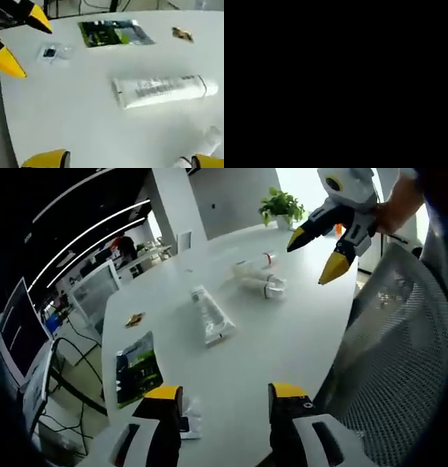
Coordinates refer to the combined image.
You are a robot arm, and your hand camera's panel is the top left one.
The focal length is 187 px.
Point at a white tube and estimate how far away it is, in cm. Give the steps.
Location: (163, 88)
Edge pixels: (164, 78), (166, 102)
Span in pixels = √((166 - 164)² + (102 - 78)²) = 24 px
Real span ≈ 4.0 cm
Depth = focal length × real span / span in pixels = 187 × 4.0 / 24 = 31.2 cm
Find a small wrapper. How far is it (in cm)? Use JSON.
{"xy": [183, 34], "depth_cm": 51.0}
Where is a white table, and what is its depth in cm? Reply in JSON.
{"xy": [92, 130], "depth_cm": 23.2}
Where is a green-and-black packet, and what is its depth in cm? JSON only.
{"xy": [115, 32], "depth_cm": 42.4}
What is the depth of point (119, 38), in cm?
41.0
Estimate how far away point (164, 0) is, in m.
3.133
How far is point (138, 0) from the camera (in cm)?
281.2
